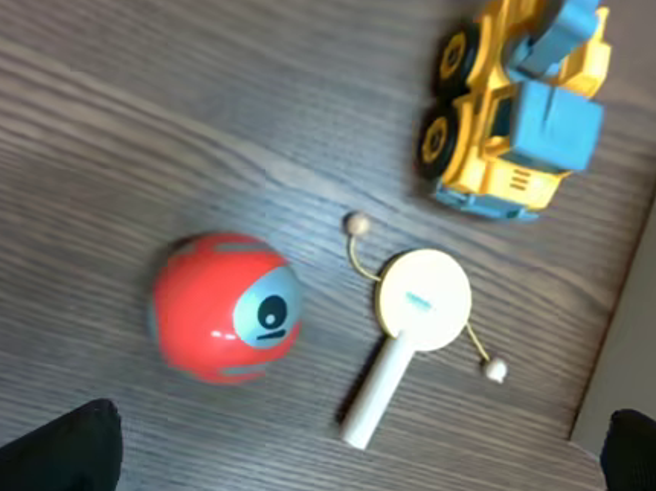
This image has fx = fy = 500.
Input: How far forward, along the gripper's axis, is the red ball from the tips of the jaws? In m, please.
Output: 0.079
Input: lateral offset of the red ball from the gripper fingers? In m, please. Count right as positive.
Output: -0.048
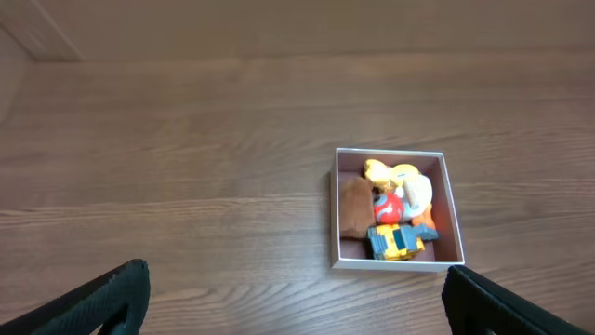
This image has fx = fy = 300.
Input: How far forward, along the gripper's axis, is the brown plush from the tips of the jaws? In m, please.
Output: 0.355
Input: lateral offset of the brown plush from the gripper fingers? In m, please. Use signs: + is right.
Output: 0.093
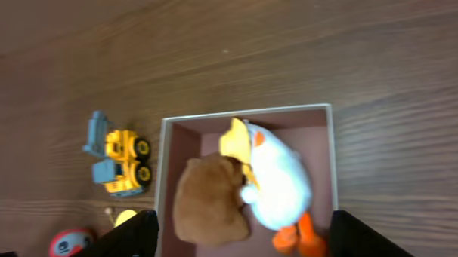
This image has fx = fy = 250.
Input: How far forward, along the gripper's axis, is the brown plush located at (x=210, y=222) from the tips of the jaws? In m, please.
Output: 0.137
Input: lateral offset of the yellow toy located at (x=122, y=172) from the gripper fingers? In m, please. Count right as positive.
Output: -0.177
